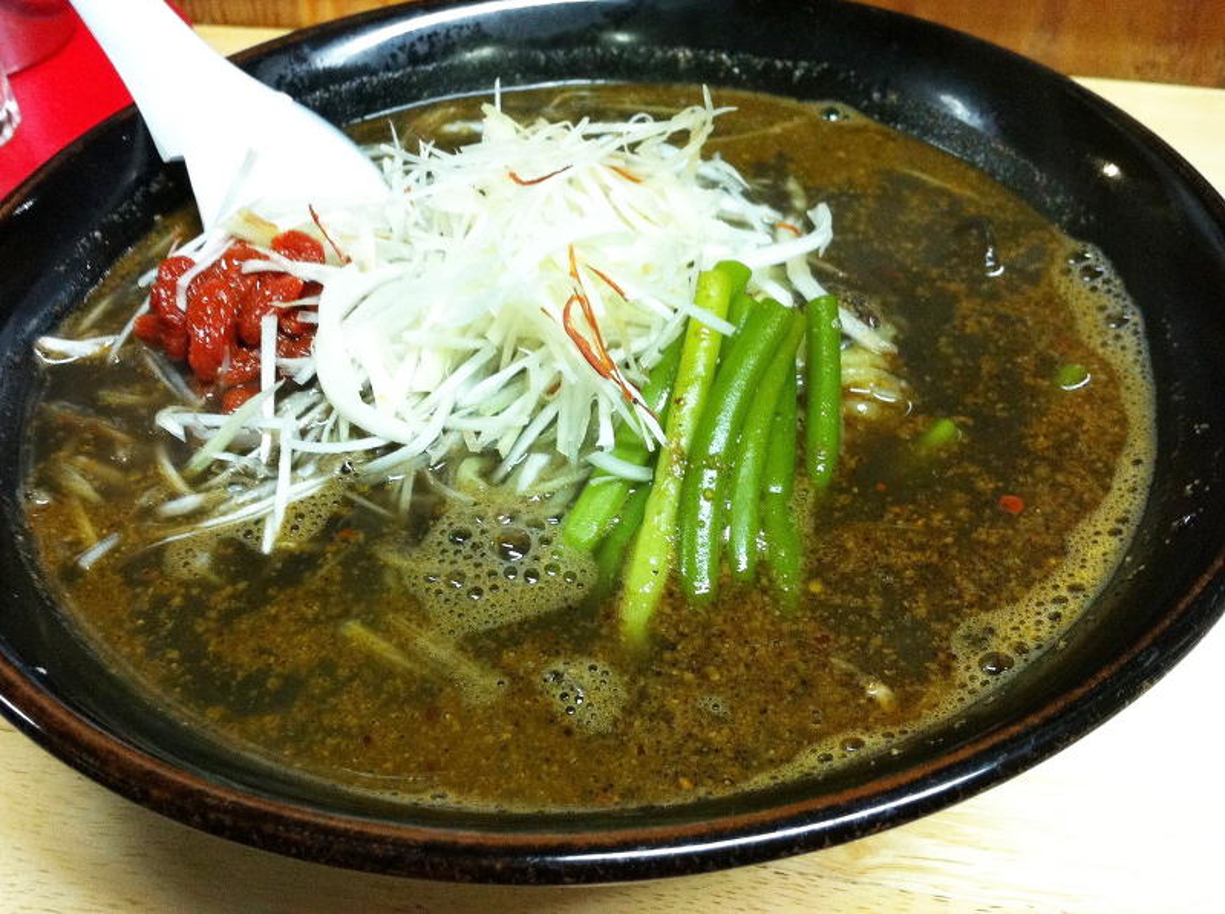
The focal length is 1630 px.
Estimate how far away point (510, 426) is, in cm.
26.0
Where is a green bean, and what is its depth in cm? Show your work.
Pixel: (676, 457)
Edges: (630, 640), (721, 264)
Size in pixels = √((721 − 630)² + (640 − 264)²) = 387 px
True size ≈ 6.0 cm
Depth = focal length × true size / size in pixels = 1630 × 6.0 / 387 = 25.3 cm
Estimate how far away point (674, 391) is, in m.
0.26
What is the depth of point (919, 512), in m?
0.25
